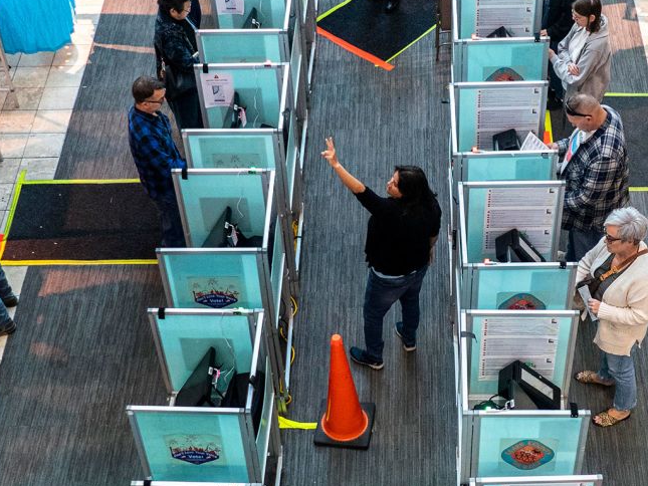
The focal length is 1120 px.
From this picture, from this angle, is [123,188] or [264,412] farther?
[123,188]

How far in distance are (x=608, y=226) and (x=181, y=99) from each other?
357cm

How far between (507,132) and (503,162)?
620mm

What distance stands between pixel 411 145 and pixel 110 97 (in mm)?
2579

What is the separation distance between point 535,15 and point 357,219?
6.40 feet

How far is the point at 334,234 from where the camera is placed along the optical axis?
821cm

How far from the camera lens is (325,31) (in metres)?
10.2

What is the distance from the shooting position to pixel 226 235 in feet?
22.2

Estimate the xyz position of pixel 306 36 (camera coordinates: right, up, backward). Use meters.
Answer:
(-0.13, 1.70, -9.49)

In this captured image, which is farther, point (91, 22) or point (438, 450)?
point (91, 22)

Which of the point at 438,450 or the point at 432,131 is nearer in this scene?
the point at 438,450

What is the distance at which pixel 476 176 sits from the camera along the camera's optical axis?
22.2ft

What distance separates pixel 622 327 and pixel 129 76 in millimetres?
5243

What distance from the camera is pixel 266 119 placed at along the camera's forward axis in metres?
7.61

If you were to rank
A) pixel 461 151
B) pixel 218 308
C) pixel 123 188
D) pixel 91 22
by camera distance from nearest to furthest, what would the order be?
pixel 218 308 < pixel 461 151 < pixel 123 188 < pixel 91 22

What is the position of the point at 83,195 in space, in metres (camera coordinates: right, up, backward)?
(-1.81, 0.35, -8.64)

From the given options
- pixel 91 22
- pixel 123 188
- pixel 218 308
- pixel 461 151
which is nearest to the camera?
pixel 218 308

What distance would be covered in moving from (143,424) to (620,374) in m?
2.82

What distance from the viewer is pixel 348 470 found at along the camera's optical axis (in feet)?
21.6

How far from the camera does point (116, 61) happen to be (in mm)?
9925

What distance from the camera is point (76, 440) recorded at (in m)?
6.90

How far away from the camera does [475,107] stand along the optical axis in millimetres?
7158

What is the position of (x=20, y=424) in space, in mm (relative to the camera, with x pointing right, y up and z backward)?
(-1883, -1131, -7019)
